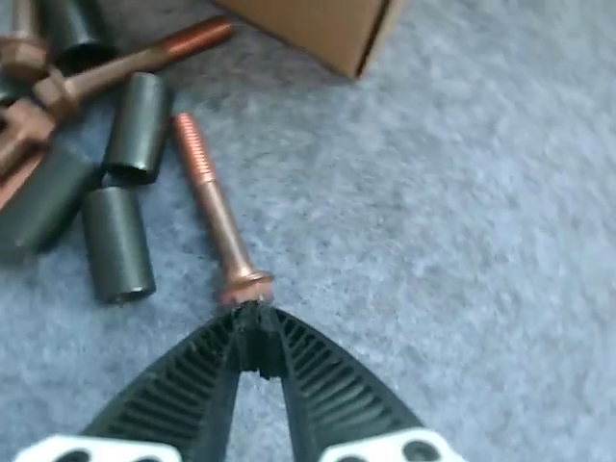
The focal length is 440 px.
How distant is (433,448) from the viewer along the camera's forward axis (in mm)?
74

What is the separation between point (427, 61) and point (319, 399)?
0.474 feet

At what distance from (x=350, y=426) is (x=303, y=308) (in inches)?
2.63

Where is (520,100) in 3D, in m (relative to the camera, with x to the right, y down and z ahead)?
(0.090, -0.051, 0.181)

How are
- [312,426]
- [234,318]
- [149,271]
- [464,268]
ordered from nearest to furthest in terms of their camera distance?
1. [312,426]
2. [234,318]
3. [149,271]
4. [464,268]

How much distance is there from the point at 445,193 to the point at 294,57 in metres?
0.078

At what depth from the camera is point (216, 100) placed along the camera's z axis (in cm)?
16.0

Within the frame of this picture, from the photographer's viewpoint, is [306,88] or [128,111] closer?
[128,111]

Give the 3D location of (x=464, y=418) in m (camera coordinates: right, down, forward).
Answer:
(0.054, 0.064, 0.147)

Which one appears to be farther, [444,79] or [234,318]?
[444,79]

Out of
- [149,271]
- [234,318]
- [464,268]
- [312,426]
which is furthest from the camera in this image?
[464,268]

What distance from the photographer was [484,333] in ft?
0.506

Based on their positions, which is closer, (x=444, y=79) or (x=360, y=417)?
(x=360, y=417)

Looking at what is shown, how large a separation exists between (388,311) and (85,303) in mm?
98

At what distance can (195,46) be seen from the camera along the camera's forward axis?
0.160 meters

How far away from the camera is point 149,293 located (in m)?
0.135

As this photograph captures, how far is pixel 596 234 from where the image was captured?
171 mm

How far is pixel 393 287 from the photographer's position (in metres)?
0.153

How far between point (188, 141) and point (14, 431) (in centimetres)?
10.0

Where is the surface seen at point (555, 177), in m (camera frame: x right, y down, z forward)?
(0.101, -0.019, 0.174)

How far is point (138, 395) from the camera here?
0.086 metres

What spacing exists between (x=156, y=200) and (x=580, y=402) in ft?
0.535

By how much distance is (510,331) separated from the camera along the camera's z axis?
15.6 centimetres
